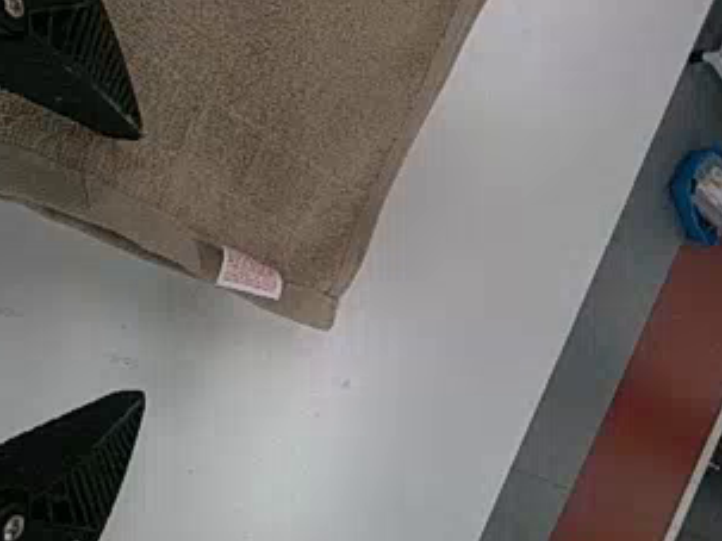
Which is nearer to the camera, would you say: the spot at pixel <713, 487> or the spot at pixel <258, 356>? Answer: the spot at pixel <258, 356>
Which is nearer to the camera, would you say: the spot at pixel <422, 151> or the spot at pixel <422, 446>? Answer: the spot at pixel <422, 151>
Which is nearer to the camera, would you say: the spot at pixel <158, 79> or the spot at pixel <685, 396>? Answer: the spot at pixel <158, 79>
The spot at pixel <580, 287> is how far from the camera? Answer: ~36.5 centimeters
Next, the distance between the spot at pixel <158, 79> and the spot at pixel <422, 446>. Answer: ~24.7 centimeters
